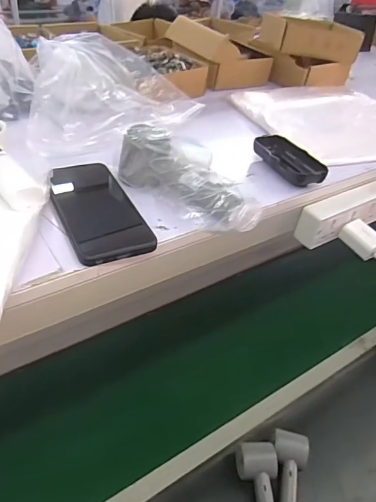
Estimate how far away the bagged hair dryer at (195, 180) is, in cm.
49.2
